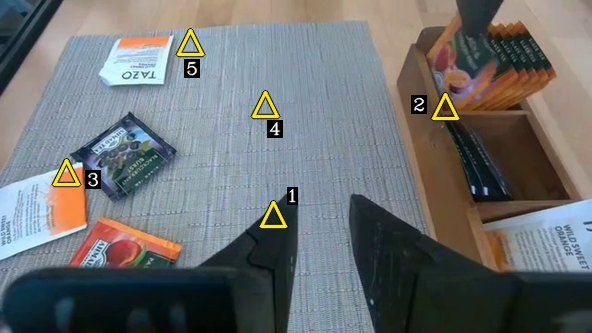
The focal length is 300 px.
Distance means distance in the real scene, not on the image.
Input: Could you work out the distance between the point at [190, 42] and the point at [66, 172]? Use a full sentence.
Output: The actual distance between the point at [190, 42] and the point at [66, 172] is close to 8 inches.
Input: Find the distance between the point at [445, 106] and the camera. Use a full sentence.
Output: The photo places the point at [445, 106] at a depth of 10 inches.
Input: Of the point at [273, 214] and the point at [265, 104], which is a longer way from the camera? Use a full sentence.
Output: Of the point at [273, 214] and the point at [265, 104], the camera is farther from the point at [265, 104].
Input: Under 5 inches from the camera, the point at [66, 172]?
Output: no
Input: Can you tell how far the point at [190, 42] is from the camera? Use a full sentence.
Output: In camera coordinates, the point at [190, 42] has a depth of 14 inches.
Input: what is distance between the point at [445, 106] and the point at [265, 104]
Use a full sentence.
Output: The real-world distance between the point at [445, 106] and the point at [265, 104] is approximately 6 inches.
